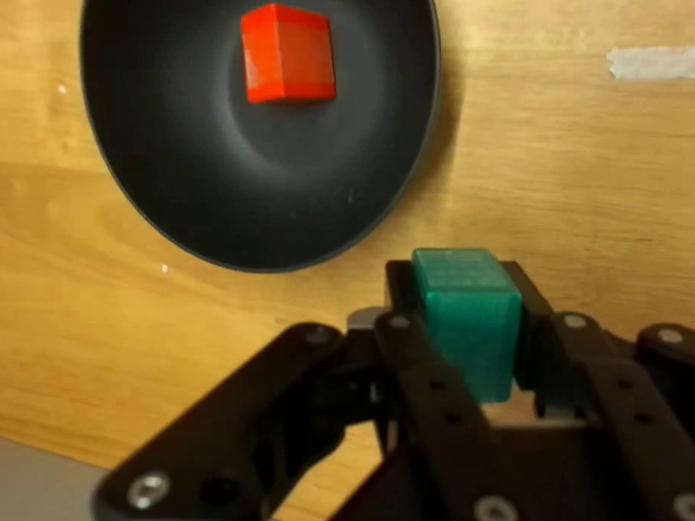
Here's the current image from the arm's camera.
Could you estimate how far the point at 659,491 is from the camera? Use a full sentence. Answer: From the lens, the point at 659,491 is about 7.0 centimetres away.
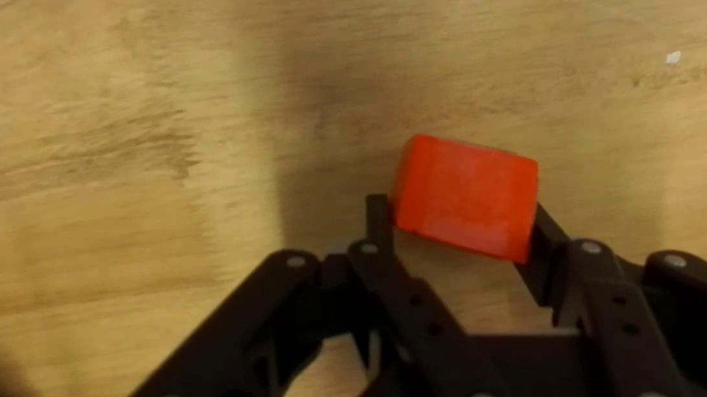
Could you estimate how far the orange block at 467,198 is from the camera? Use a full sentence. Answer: From the lens, the orange block at 467,198 is about 14.0 centimetres away.
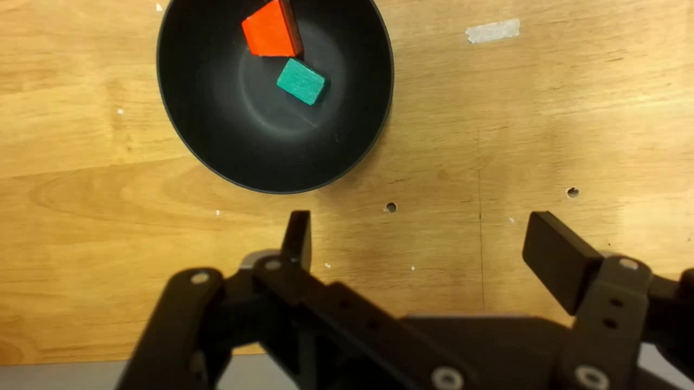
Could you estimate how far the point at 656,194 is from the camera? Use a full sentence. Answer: From the lens, the point at 656,194 is about 34.4 centimetres away.
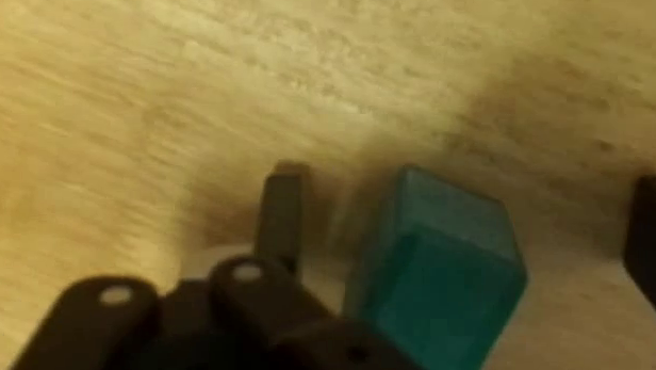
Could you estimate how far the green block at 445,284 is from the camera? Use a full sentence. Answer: From the lens, the green block at 445,284 is about 13.6 centimetres away.
